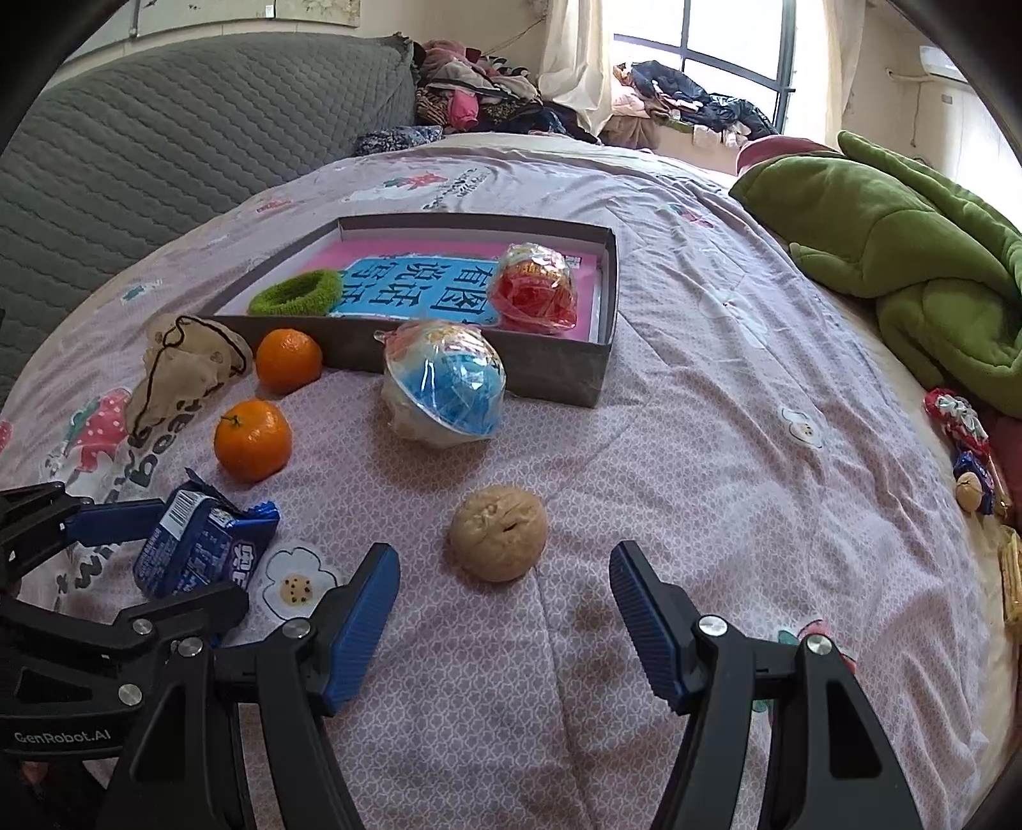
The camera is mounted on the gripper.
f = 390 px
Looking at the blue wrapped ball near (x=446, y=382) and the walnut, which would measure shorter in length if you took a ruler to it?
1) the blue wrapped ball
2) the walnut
2)
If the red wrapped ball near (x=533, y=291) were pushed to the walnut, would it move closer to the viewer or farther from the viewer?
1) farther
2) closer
2)
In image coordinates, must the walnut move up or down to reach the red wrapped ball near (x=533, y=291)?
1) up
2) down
1)
